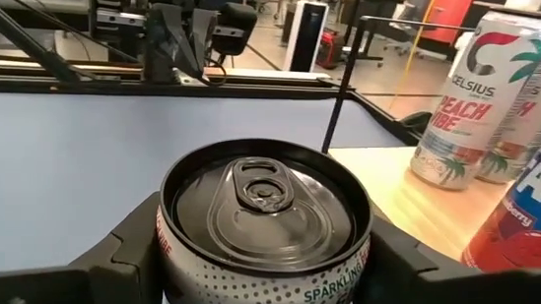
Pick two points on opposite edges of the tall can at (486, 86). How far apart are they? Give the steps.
Actual span ≈ 15.1 cm
Edge pixels: (441, 186), (518, 16)
Span in the image = √((518 − 441)² + (186 − 16)²) = 187 px
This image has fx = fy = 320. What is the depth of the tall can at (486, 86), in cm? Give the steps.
Depth = focal length × actual span / span in the image = 320 × 15.1 / 187 = 25.8 cm
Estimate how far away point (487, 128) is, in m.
0.272
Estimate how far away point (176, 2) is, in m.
0.351
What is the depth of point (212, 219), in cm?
8.2
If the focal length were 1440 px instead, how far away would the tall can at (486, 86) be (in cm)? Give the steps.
Depth = focal length × actual span / span in the image = 1440 × 15.1 / 187 = 116.3 cm
